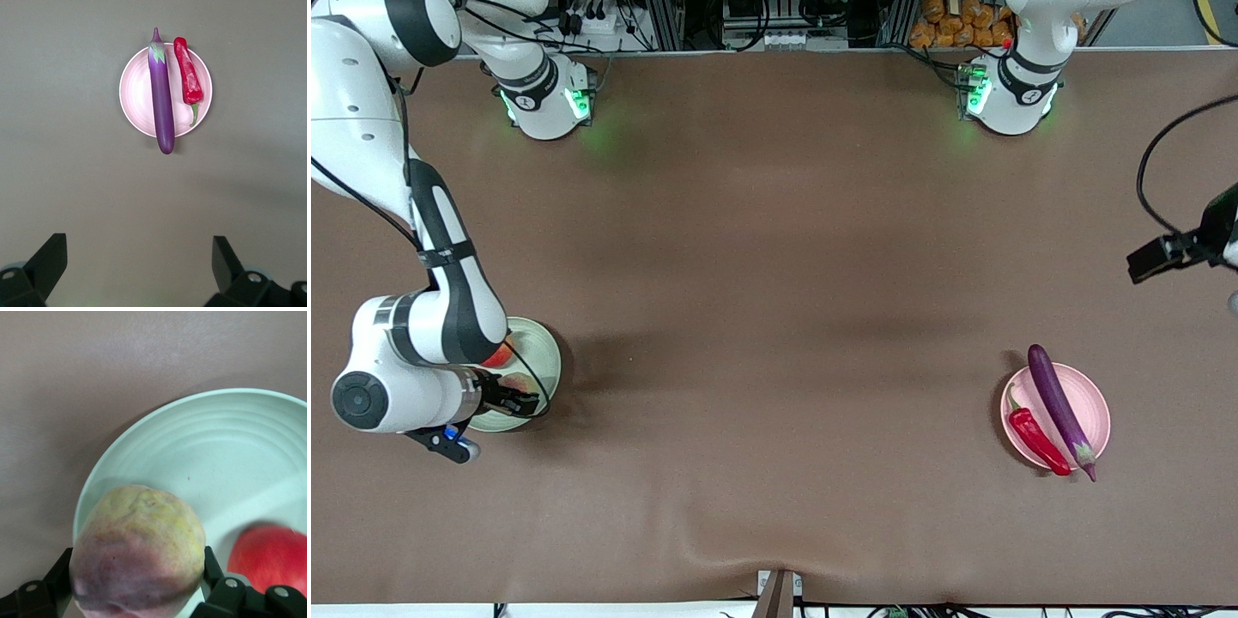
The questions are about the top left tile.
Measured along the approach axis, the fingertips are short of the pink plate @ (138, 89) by 40.6 centimeters.
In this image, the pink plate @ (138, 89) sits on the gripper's left.
